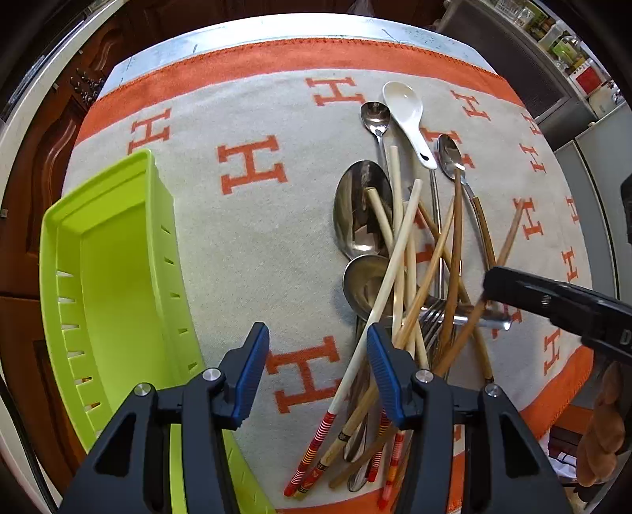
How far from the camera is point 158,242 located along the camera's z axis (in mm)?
110

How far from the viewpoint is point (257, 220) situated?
0.504 feet

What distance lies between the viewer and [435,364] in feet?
0.42

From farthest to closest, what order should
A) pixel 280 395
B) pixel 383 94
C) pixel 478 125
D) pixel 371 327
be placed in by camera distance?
pixel 478 125, pixel 383 94, pixel 280 395, pixel 371 327

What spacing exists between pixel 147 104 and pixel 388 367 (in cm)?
29.7

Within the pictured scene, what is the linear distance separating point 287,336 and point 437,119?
238 mm

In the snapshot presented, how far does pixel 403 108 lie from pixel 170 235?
21.3cm

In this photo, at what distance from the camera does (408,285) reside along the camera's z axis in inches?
5.36

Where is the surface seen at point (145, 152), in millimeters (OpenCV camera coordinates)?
(-100, -69, 106)

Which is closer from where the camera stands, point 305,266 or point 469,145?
point 305,266

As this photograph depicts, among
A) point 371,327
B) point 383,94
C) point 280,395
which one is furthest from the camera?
point 383,94

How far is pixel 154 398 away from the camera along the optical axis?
61 mm

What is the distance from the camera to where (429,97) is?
7.48 inches

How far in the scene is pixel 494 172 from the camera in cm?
18.3

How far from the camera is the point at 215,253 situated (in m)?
0.15

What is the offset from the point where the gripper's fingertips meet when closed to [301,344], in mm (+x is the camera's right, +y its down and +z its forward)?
(-8, 12, 14)

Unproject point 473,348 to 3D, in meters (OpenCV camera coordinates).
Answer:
(0.125, 0.063, 0.154)

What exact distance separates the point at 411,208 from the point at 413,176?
0.06 m

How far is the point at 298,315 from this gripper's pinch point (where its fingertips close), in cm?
2.0

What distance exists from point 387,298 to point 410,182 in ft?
0.32

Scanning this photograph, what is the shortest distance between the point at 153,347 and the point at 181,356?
50 millimetres

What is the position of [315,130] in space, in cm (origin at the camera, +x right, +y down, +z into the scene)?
(0.1, -10.8, 16.8)

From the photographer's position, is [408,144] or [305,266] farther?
[408,144]

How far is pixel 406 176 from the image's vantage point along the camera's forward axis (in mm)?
169

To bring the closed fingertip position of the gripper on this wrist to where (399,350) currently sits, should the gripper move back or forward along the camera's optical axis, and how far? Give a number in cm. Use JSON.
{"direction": "back", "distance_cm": 3.7}

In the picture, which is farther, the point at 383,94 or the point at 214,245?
the point at 383,94

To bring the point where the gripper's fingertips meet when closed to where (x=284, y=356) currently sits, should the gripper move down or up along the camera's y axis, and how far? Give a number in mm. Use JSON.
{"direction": "down", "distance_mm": 19}
